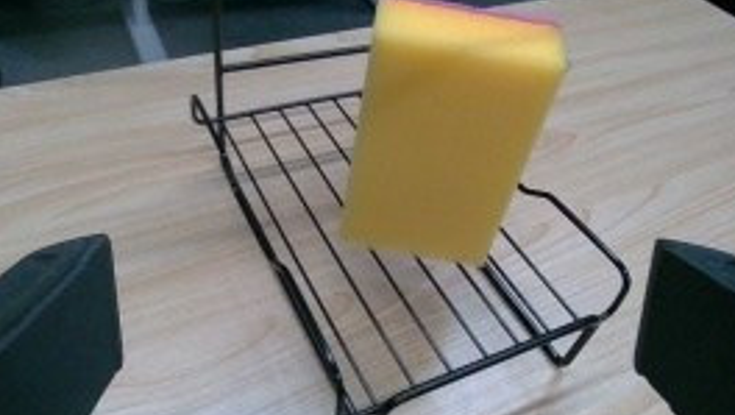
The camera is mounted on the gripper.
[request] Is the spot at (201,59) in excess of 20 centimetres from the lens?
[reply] yes
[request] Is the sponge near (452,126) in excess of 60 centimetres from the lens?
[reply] no
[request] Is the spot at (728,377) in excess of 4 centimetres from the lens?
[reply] yes
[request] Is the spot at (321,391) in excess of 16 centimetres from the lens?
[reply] yes
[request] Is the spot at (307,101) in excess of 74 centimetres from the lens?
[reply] no
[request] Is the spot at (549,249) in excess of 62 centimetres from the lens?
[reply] no
